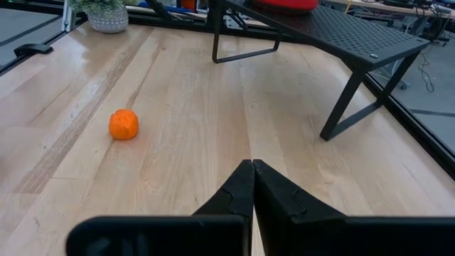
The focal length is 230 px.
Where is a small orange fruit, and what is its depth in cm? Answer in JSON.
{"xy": [124, 121], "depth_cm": 30.1}
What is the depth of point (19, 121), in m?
0.315
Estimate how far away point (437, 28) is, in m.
2.429
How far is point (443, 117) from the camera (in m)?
2.202
